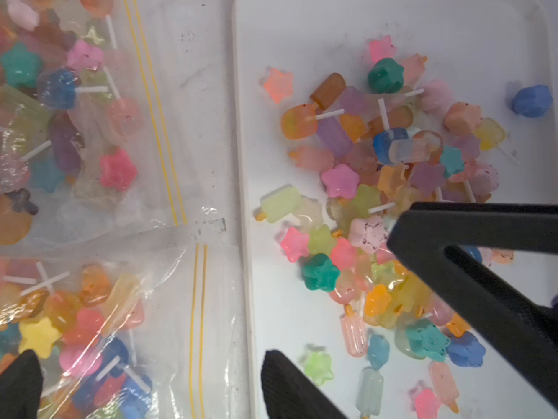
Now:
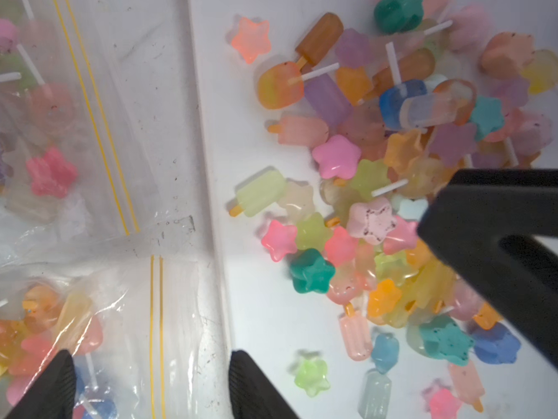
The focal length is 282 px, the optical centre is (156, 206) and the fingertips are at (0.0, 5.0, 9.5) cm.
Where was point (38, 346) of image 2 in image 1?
[92, 318]
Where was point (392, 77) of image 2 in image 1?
[383, 124]
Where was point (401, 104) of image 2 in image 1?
[390, 144]
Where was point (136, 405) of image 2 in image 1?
[173, 377]
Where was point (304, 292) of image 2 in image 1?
[315, 289]
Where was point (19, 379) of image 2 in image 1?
[72, 347]
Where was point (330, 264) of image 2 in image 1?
[335, 266]
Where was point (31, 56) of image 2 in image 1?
[112, 76]
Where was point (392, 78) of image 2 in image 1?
[382, 125]
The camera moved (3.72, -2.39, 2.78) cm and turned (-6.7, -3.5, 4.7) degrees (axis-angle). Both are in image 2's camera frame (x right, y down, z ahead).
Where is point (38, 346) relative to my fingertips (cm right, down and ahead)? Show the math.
Same point in image 1: (92, 318)
Lens distortion: small
With the camera's turn undone = (92, 318) rotated by (6.7, 3.5, -4.7) degrees = (120, 284)
Parallax in x = 120 - 38 = 82 px
Pixels from centre = 120 - 156 = -36 px
Depth = (focal length · move right - pixels from centre · move ahead) / parallax = (282 · 3.72 - (-36) · 2.78) / 82 = (1049.04 - (-100.08)) / 82 = 1149.12 / 82 = 14.0 cm
Right of the camera ≈ -5.8 cm
Down from the camera ≈ 6.5 cm
Offset = (right, down, depth) - fingertips = (-5.8, 6.5, 14.0) - (0.0, 5.0, 9.5) = (-5.8, 1.5, 4.5) cm
Between the fingers? no
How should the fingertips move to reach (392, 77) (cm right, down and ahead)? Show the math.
Same point in image 1: (383, 124)
Lens distortion: small
With the camera's turn undone = (383, 124) rotated by (6.7, 3.5, -4.7) degrees = (415, 60)
Parallax in x = 415 - 392 = 23 px
Pixels from centre = 415 - 156 = 259 px
Depth = (focal length · move right - pixels from centre · move ahead) / parallax = (282 · 3.72 - 259 · 2.78) / 23 = (1049.04 - 720.02) / 23 = 329.02 / 23 = 14.3 cm
Right of the camera ≈ 12.0 cm
Down from the camera ≈ -6.1 cm
Offset = (right, down, depth) - fingertips = (12.0, -6.1, 14.3) - (0.0, 5.0, 9.5) = (12.0, -11.1, 4.8) cm
Between the fingers? no
